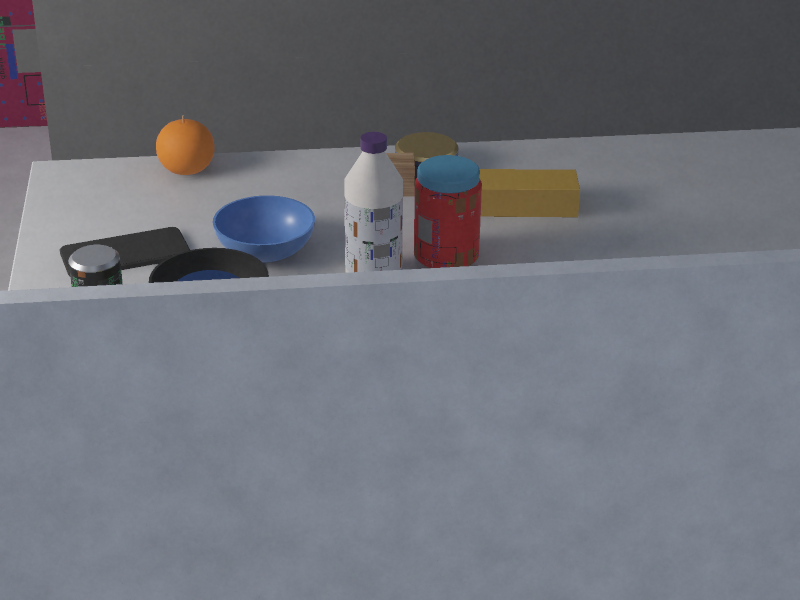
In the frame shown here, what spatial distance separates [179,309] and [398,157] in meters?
0.814

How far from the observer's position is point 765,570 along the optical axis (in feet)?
4.809

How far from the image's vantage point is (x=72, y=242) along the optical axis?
74.70 inches

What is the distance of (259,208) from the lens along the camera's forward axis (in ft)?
6.286

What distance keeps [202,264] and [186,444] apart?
0.517 m

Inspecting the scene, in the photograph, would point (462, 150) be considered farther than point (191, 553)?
Yes

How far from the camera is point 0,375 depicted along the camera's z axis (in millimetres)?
1250

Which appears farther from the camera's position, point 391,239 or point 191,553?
point 391,239

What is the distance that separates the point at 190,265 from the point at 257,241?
0.422ft

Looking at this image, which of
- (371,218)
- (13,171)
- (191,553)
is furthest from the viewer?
(13,171)

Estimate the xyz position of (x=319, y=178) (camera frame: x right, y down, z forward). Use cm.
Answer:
(-10.7, -16.2, 204.6)

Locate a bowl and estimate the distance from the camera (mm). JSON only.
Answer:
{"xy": [264, 226], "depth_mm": 1915}

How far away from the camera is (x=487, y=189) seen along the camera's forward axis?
76.39 inches

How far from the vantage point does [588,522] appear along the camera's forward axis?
140.8 cm

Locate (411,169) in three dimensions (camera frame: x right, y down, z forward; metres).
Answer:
(0.015, -0.168, 1.984)

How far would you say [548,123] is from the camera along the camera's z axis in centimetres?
246.4

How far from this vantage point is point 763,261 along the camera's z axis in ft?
4.201

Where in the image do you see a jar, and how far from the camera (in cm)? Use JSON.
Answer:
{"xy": [447, 212], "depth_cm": 179.7}

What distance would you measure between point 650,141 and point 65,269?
32.73 inches
